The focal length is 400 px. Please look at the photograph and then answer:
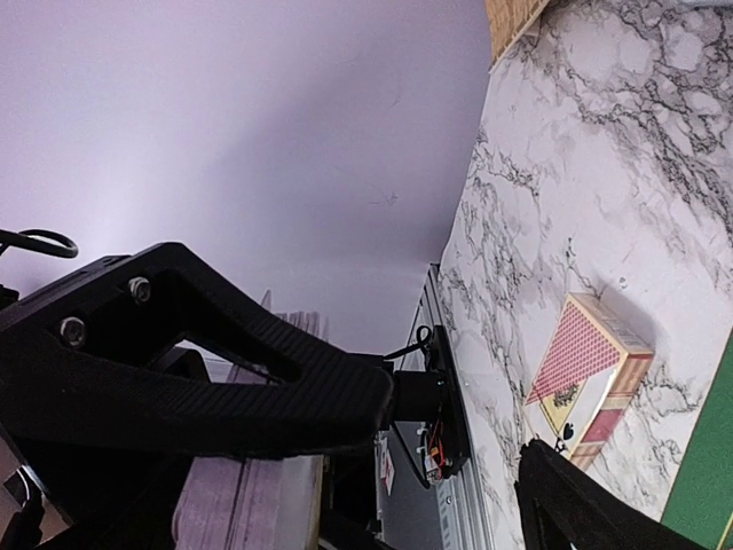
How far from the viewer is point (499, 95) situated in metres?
0.376

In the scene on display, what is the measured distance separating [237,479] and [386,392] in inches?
1.10

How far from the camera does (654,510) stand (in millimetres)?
125

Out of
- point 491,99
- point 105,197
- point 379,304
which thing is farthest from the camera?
point 379,304

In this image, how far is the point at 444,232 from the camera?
0.579 metres

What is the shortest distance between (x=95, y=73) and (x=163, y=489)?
556 mm

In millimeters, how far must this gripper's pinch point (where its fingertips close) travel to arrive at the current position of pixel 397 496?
630

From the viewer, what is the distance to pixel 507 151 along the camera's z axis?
354 millimetres

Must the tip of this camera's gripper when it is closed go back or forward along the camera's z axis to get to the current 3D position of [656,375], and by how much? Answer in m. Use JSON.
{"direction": "forward", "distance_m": 0.055}

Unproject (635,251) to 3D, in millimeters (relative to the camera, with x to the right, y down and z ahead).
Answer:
(149, -11, 176)

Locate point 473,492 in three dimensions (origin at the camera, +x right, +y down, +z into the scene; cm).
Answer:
(11.3, 21.4, 33.2)

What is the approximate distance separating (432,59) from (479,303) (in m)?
0.296

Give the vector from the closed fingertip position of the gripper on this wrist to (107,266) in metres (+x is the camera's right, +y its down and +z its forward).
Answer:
(-0.072, -0.053, 0.002)

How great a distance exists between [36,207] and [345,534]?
0.712m

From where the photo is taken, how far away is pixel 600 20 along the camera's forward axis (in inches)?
7.59

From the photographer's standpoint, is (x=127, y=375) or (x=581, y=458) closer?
(x=127, y=375)

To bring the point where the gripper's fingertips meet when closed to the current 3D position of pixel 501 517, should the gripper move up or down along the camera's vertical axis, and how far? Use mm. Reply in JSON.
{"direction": "down", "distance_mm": 151}

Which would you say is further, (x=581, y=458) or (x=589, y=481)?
(x=581, y=458)

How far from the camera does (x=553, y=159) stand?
10.57 inches

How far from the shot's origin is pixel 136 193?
51.7cm

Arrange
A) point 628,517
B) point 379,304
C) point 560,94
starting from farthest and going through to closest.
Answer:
1. point 379,304
2. point 560,94
3. point 628,517

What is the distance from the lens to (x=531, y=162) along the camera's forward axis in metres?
0.304

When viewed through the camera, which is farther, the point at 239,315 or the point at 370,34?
the point at 370,34

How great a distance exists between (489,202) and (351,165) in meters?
0.201

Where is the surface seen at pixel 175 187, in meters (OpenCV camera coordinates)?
(-0.260, -0.121, 0.516)

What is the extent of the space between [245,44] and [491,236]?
0.363 m

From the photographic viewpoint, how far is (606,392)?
162 mm
